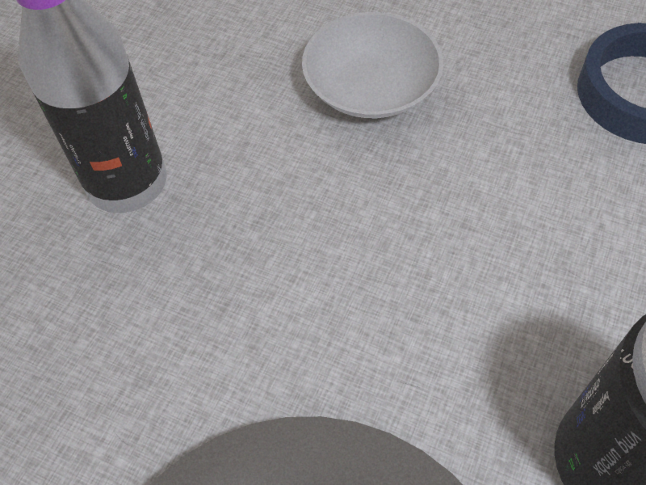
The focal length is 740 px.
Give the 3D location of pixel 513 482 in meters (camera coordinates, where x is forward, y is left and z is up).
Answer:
(0.401, -0.103, -0.130)

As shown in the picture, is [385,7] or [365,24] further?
[385,7]

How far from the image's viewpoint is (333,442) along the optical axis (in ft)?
1.317

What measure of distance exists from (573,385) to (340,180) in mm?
200

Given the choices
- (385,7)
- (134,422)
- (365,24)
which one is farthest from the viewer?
(385,7)

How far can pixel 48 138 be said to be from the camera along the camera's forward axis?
1.763 feet

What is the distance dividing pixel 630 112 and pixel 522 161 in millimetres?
77

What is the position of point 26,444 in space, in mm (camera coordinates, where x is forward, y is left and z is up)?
(420, 168, -115)

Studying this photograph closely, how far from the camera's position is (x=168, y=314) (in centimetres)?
46.0

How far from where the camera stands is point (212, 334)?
1.484 feet

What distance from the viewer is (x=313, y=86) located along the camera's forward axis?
0.520 m

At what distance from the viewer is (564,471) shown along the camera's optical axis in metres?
0.387

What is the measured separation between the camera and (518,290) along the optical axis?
46.2cm

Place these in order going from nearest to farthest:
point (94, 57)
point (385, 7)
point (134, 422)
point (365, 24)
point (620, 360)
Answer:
point (620, 360), point (94, 57), point (134, 422), point (365, 24), point (385, 7)

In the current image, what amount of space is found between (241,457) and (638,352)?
21.2 cm

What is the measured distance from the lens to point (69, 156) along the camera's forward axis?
45.8 cm

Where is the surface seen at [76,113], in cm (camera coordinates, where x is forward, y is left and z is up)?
(41.6, 13.8, 7.2)

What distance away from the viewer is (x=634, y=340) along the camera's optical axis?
30.9 centimetres

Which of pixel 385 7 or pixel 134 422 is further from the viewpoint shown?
pixel 385 7

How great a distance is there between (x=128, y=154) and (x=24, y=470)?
0.192 meters

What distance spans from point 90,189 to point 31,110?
11.4 cm

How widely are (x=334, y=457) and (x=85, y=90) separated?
24.0 centimetres
